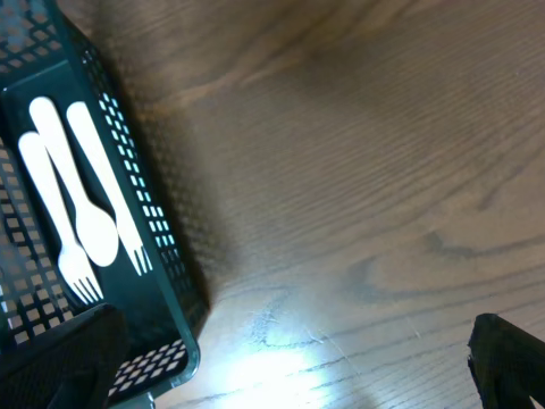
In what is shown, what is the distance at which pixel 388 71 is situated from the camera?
310 mm

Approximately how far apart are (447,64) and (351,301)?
22.0 centimetres

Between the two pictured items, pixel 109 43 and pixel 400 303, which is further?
pixel 109 43

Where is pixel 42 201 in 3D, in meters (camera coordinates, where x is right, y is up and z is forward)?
(-0.200, 0.003, 0.332)

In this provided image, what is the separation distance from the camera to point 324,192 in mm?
315

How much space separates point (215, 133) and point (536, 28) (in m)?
0.29

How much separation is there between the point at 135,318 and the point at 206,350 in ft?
0.22

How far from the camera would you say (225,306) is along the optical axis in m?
0.32

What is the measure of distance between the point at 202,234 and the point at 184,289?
0.179 feet

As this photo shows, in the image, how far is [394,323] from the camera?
307 mm

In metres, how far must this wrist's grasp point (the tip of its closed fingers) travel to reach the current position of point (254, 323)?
0.24

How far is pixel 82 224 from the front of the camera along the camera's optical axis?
326 mm

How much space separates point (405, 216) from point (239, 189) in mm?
145

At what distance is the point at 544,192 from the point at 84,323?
1.131 feet

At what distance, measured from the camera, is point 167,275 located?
24.2 cm

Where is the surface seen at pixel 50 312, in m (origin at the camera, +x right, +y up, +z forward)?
(-0.174, -0.085, 0.300)

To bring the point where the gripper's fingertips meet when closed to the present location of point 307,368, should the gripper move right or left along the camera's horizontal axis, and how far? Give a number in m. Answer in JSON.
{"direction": "right", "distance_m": 0.024}

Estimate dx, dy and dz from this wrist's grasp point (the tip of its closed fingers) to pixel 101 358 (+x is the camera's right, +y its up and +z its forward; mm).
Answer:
(-46, -2, -5)

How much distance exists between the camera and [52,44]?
31.5 cm

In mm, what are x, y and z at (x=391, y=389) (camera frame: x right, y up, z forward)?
(101, -157, 307)

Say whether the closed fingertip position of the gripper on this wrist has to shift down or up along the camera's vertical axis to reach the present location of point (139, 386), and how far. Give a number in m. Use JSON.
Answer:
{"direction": "down", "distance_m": 0.083}

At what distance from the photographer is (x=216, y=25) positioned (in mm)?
327

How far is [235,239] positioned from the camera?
0.32m

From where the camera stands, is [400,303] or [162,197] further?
[162,197]
